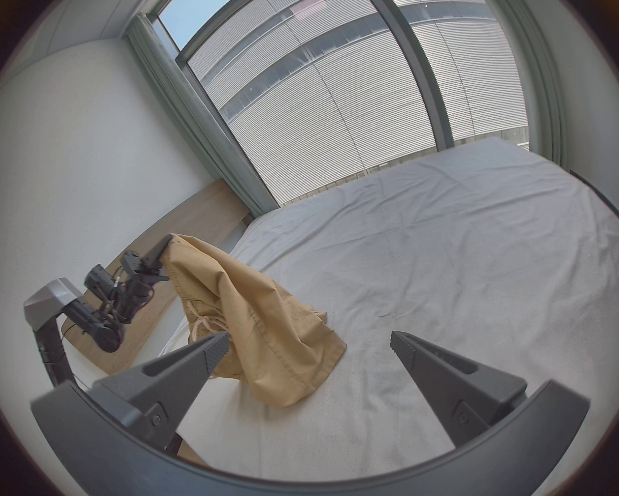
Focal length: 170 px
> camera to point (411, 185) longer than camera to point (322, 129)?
No
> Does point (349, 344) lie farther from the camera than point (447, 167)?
No
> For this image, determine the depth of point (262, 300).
I'd say 318 millimetres.
